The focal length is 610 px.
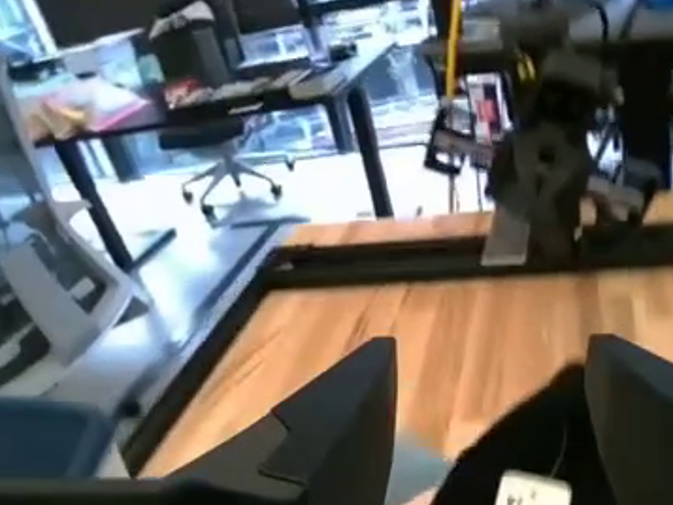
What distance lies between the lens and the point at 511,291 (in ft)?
2.178

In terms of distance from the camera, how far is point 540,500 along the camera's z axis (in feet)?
0.966

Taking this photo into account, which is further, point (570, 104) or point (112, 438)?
point (570, 104)

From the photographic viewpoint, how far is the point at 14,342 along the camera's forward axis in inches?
56.09

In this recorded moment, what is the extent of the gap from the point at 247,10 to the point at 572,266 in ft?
10.673

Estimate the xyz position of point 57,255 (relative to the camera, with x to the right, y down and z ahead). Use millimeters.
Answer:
(-651, 8, 1547)

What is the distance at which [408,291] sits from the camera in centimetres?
72.3

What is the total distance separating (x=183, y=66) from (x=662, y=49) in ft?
6.767

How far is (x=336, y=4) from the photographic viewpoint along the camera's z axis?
342.6cm

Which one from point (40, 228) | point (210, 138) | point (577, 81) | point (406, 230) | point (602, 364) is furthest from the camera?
point (210, 138)

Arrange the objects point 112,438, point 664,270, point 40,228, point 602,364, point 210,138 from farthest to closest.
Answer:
point 210,138 → point 40,228 → point 664,270 → point 112,438 → point 602,364

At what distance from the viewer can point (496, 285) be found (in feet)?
2.239

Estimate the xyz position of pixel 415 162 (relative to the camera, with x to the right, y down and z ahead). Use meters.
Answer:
(0.423, -0.466, 3.171)

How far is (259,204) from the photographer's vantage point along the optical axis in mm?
3640

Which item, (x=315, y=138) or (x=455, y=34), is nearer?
(x=455, y=34)

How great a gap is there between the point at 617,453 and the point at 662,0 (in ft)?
3.425

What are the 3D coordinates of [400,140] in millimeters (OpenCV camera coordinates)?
(375, -634, 3459)

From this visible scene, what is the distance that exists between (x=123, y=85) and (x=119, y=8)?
4.247 ft

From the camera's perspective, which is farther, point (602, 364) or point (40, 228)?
point (40, 228)

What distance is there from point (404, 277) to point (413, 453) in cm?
31.8

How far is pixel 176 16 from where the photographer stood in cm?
354.5

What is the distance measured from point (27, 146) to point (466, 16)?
1064 mm

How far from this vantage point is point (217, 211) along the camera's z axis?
3.713 meters
